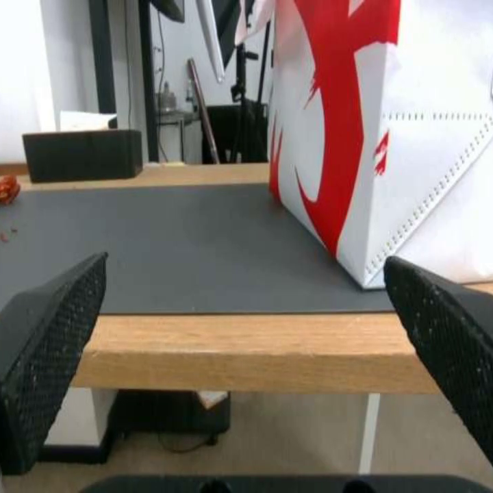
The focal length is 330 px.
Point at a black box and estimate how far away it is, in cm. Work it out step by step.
Pixel: (96, 155)
Edges: (26, 158), (141, 153)
Apparent span = √((141 − 26)² + (158 − 153)²) = 115 px
Actual span ≈ 23.7 cm
Distance = focal length × actual span ÷ apparent span = 330 × 23.7 ÷ 115 = 68.0 cm
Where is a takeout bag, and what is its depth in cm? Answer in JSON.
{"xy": [406, 122], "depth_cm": 21.2}
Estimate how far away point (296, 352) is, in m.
0.186
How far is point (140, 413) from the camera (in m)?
1.193
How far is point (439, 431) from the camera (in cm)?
116.9
